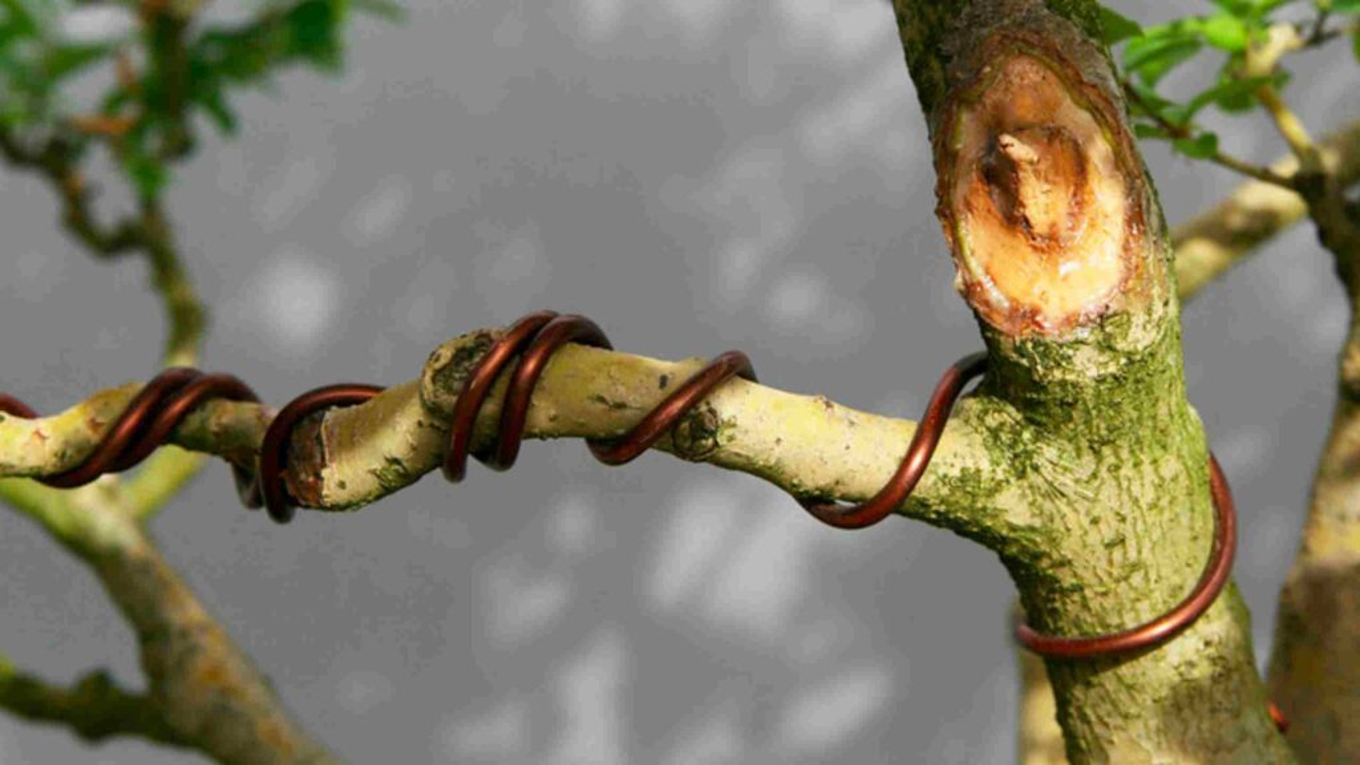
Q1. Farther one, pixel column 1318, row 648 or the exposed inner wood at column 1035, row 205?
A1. Pixel column 1318, row 648, by depth.

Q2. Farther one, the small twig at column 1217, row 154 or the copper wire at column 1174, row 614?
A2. The small twig, by depth.

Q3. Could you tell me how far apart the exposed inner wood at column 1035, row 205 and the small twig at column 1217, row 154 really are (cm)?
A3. Looks like 7.8 cm.

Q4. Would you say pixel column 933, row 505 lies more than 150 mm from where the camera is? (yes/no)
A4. Yes.

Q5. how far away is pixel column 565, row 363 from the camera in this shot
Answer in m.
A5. I'd say 0.270 m.

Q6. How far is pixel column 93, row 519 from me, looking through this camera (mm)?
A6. Roughly 464 mm.

